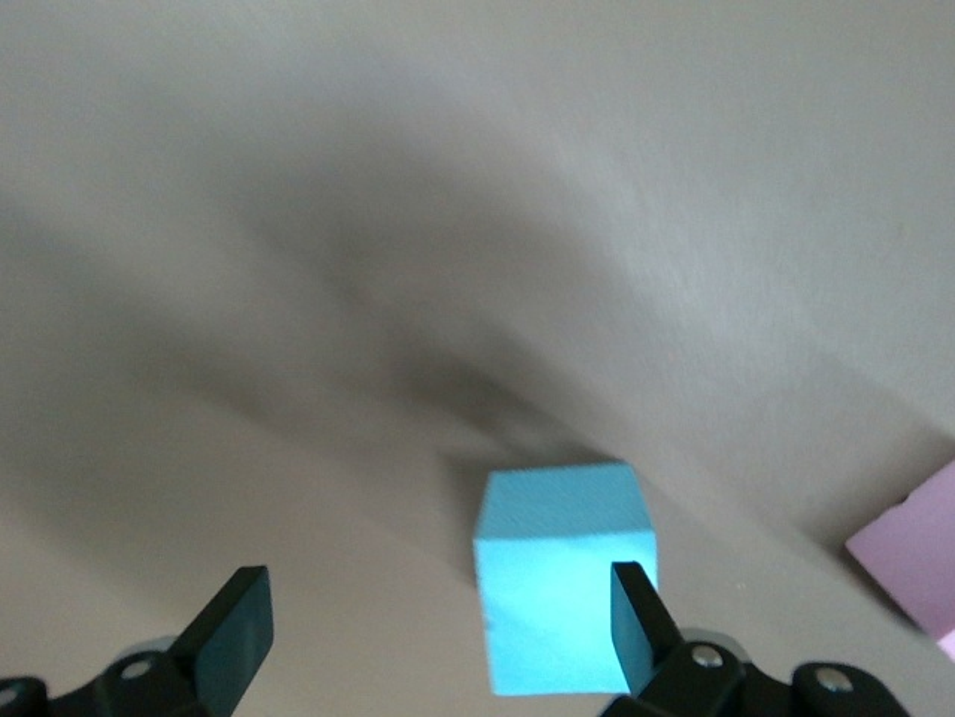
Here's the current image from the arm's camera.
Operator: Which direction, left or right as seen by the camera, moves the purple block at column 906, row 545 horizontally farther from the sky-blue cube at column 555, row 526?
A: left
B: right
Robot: B
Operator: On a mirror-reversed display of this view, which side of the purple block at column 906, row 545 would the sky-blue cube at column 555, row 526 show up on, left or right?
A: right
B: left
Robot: A
